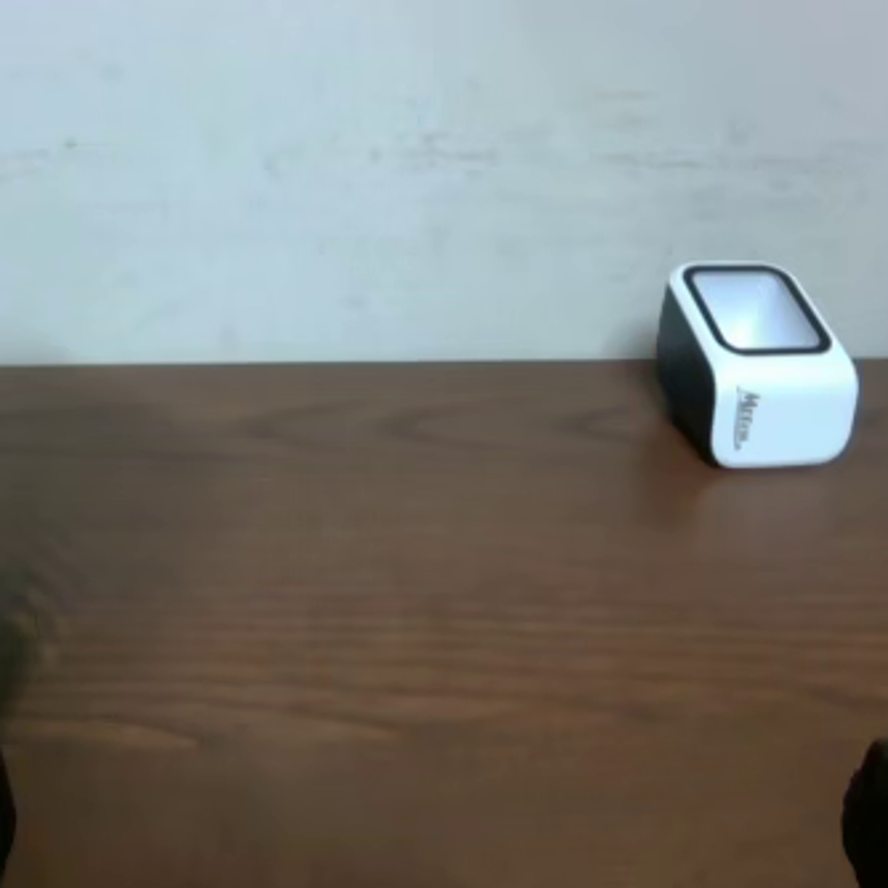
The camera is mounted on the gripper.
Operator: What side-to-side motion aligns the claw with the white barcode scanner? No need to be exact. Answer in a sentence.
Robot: I need to move sideways to line up with the white barcode scanner, and the move is 183 mm to the right.
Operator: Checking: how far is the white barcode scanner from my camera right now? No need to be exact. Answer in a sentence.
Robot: The camera sees the white barcode scanner at a depth of 486 mm.
